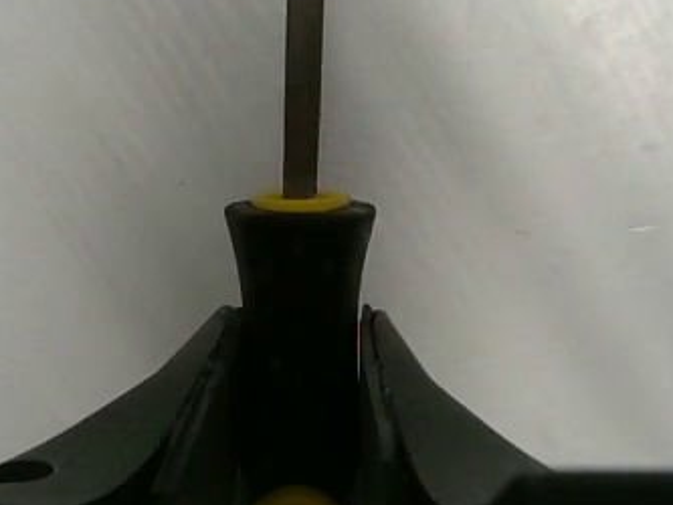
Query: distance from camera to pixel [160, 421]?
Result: 0.092 m
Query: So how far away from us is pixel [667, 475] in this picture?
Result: 0.035 m
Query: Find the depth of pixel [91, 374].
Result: 0.217 m
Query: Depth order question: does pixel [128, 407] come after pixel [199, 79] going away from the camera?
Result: no
